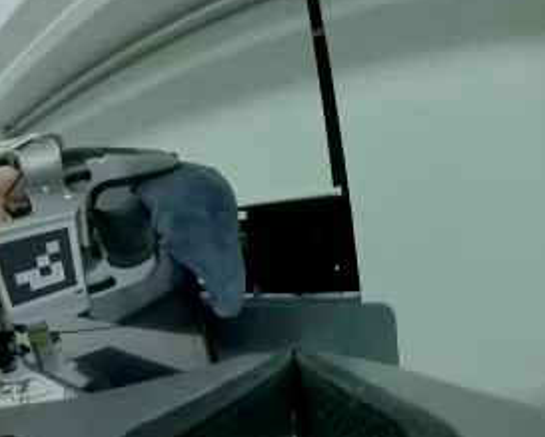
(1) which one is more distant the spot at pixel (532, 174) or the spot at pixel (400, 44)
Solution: the spot at pixel (400, 44)
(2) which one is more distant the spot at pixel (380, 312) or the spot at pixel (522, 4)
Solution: the spot at pixel (522, 4)
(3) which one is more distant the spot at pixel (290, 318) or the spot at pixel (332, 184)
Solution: the spot at pixel (332, 184)
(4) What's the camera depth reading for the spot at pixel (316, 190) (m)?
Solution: approximately 0.678m
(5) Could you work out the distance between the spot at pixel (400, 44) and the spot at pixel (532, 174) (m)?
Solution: approximately 0.394m
